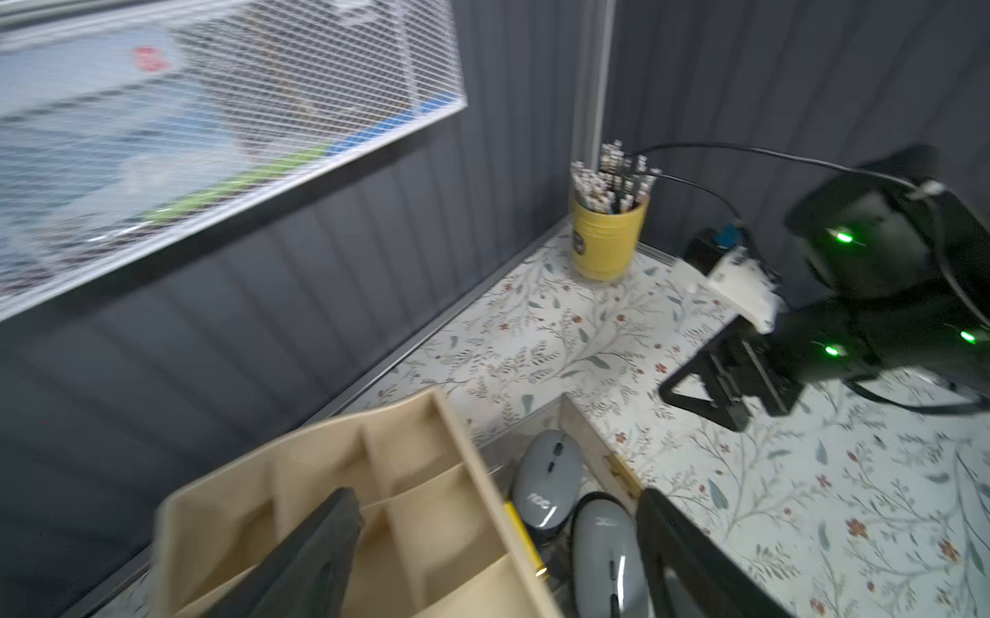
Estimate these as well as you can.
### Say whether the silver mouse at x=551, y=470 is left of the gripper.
No

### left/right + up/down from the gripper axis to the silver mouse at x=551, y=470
55 mm to the right, then 194 mm down

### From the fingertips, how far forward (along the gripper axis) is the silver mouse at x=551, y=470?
Approximately 170 mm

